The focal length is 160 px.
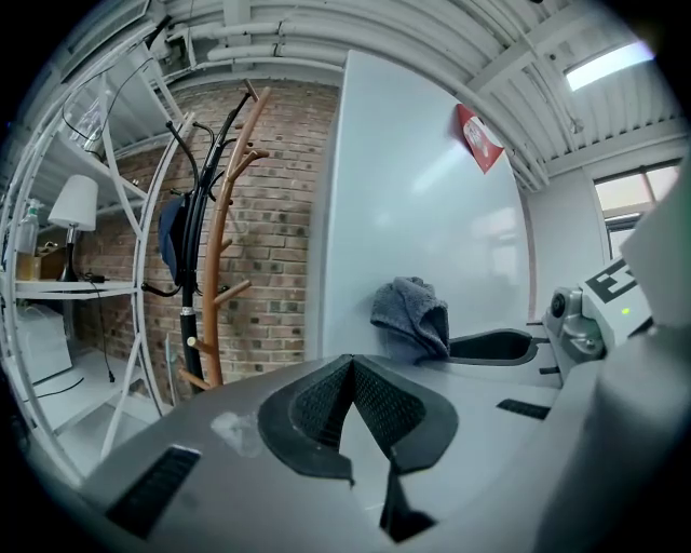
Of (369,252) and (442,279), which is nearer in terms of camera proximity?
(369,252)

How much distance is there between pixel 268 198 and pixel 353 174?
2.339 ft

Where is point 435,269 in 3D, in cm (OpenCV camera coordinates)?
(9.4, -0.7, 16.8)

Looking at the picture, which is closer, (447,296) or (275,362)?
(447,296)

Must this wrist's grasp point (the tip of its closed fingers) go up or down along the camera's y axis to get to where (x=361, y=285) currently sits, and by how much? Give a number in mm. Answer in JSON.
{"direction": "up", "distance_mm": 45}

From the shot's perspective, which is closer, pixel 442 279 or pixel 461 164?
pixel 442 279

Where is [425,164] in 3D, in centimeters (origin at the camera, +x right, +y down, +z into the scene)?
(9.7, -14.1, 17.3)

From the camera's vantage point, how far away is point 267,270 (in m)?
0.677

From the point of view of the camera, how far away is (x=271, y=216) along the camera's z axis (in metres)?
0.686

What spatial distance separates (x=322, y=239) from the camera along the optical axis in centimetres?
13.8

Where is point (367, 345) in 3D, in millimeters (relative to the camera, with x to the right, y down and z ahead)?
(16, 63, 142)

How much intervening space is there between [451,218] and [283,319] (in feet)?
2.341

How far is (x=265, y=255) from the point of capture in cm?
67.5

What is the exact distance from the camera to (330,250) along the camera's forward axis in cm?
13.6

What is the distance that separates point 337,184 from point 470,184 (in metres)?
0.216

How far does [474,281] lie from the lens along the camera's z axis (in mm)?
189

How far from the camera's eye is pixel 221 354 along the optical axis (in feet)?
1.949

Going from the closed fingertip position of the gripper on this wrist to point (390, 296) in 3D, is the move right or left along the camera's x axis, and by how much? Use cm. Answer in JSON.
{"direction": "right", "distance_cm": 2.2}

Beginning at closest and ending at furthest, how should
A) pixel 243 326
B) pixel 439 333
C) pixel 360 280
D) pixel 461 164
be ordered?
pixel 439 333 < pixel 360 280 < pixel 461 164 < pixel 243 326

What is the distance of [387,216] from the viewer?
152mm

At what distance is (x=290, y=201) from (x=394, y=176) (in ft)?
2.260

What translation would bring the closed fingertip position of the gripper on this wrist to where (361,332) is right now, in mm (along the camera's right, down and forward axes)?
(2, -3, 31)

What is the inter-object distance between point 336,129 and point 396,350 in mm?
229

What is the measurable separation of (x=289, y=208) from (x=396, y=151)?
666 mm

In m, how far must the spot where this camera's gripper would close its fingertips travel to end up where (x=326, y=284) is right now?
0.058

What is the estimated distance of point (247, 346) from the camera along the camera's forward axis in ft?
2.083

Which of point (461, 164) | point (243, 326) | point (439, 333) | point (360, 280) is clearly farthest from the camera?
point (243, 326)
